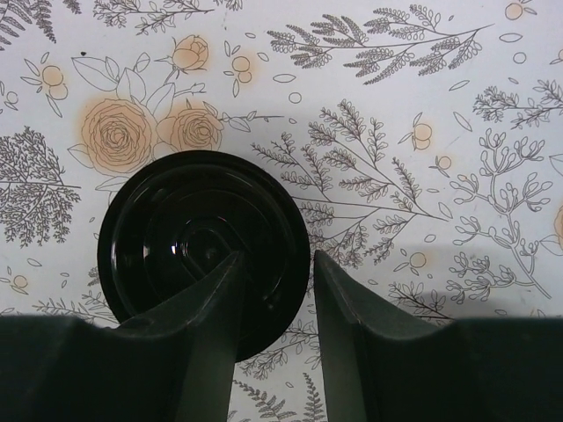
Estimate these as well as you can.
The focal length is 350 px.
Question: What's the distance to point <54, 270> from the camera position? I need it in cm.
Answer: 19.2 centimetres

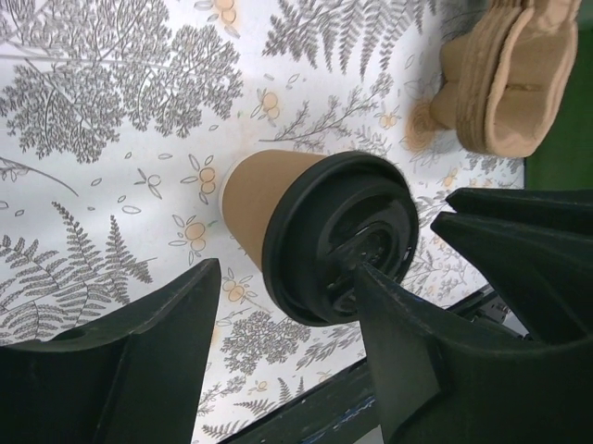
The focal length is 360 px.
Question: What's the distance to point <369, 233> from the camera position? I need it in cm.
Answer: 16.2 centimetres

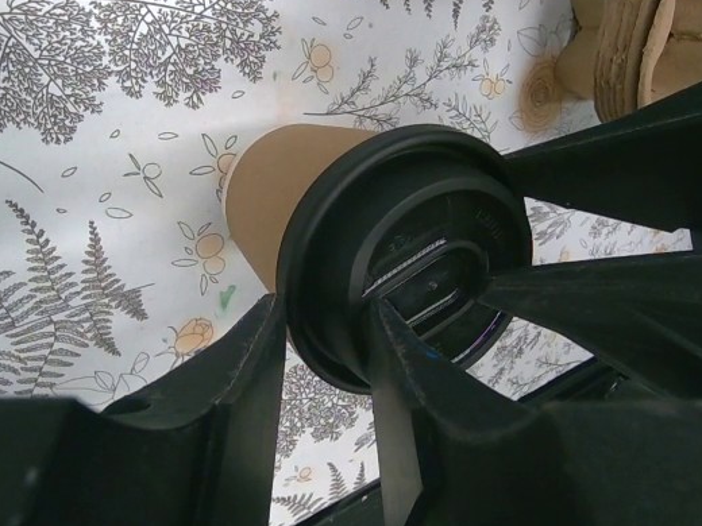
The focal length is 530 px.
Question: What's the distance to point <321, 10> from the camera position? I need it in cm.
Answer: 21.7 centimetres

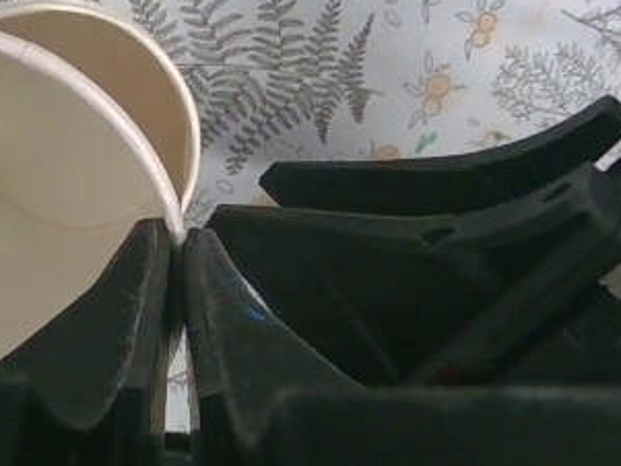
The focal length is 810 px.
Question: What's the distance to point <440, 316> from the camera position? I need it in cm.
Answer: 24.0 centimetres

